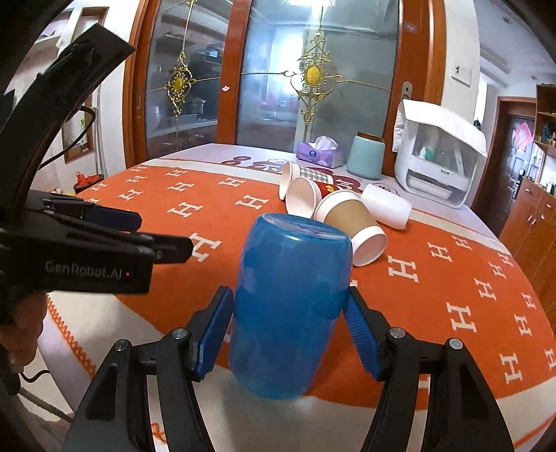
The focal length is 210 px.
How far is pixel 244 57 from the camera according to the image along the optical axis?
2.114ft

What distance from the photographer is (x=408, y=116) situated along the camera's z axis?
17.57 inches

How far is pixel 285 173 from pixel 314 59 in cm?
59.8

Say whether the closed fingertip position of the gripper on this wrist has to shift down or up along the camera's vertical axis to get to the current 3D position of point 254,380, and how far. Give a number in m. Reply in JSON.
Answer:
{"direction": "down", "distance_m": 0.050}

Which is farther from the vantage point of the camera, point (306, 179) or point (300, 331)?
point (306, 179)

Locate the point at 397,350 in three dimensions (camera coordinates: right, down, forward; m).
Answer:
(0.039, 0.040, 0.061)

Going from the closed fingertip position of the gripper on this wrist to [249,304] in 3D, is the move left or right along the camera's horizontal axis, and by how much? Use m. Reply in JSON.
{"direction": "left", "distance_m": 0.019}

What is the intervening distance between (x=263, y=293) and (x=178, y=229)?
24.5 centimetres

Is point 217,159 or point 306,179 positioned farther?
point 217,159

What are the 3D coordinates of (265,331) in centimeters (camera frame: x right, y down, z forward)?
(-1.0, 4.4, 9.6)

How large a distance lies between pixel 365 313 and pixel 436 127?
0.671m

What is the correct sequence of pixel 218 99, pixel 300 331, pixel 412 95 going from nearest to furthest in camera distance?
pixel 300 331 < pixel 412 95 < pixel 218 99

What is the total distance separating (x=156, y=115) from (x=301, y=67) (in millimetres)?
881

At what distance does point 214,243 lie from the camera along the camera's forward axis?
0.267 m

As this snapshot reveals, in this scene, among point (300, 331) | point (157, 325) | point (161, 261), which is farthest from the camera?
point (157, 325)

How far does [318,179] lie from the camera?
1.216 feet

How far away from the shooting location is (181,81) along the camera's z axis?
78.3 centimetres

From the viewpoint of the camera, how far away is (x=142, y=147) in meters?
1.035

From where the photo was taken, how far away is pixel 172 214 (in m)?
0.317

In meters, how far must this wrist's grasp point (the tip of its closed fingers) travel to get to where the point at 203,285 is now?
0.118

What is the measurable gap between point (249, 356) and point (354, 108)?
33.33 inches

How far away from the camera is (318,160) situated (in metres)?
0.661

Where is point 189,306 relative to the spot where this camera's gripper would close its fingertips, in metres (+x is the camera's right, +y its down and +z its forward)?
(-0.094, 0.028, 0.052)

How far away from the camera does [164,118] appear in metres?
0.927

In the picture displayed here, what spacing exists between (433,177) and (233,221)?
0.581m

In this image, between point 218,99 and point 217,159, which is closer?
point 217,159

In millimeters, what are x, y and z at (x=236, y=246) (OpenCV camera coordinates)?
(-64, 9, 266)
